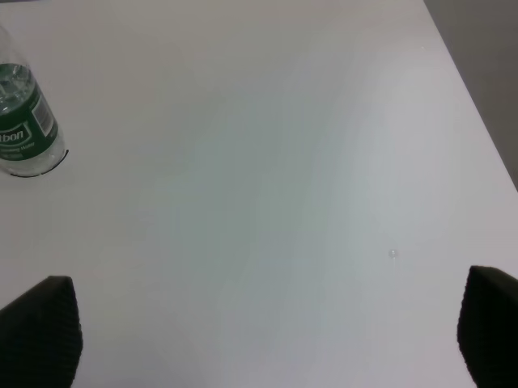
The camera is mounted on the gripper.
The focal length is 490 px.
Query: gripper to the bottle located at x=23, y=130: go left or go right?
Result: left
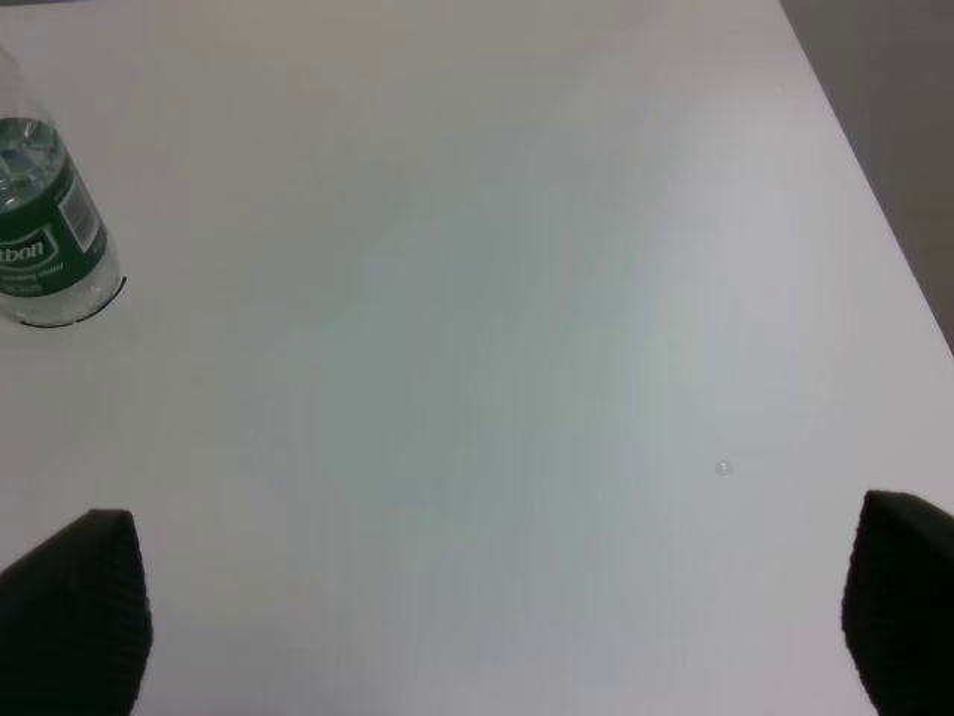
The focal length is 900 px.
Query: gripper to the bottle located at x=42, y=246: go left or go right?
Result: left
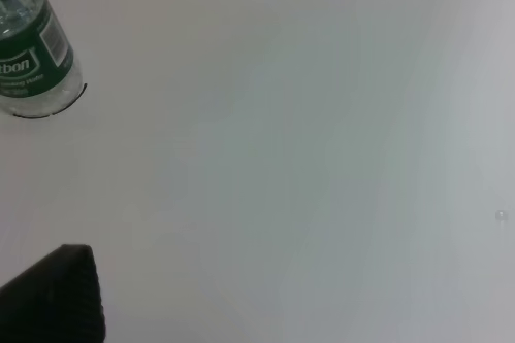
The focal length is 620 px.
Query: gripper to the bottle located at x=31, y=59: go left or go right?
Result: left
